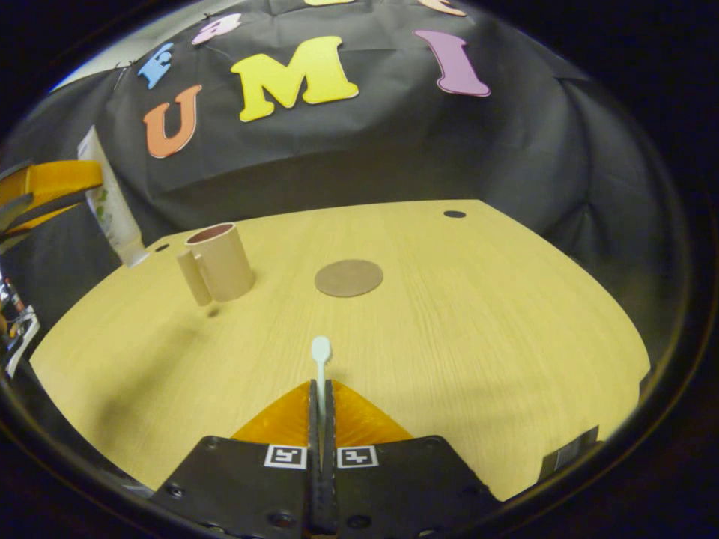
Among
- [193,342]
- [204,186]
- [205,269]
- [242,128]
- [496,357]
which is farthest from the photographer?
[204,186]

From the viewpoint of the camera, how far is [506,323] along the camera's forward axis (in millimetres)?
226

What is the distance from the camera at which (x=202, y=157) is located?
0.568 m

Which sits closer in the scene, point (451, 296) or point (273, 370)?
point (273, 370)

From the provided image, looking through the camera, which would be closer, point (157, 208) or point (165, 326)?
point (165, 326)

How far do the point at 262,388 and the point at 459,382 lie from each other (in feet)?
0.572

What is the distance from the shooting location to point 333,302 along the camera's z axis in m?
0.291

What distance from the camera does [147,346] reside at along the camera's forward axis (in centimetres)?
21.2

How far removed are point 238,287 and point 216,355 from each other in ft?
0.413

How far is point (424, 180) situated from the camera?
1.978 ft

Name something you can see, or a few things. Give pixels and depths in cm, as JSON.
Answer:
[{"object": "bare light-wood bench", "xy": [444, 314], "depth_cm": 25.3}, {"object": "round coaster", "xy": [348, 278], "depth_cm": 33.5}, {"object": "cup", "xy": [217, 262], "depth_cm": 27.3}]

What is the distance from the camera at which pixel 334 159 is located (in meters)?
0.580

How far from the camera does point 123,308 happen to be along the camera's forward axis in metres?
0.295

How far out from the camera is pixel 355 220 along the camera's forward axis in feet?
1.807

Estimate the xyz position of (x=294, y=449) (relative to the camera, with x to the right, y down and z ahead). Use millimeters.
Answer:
(-20, 74, 61)

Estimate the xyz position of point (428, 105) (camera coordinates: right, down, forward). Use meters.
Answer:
(0.196, -0.478, 0.459)

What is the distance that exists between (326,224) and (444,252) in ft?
0.960

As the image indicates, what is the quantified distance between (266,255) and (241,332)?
8.63 inches
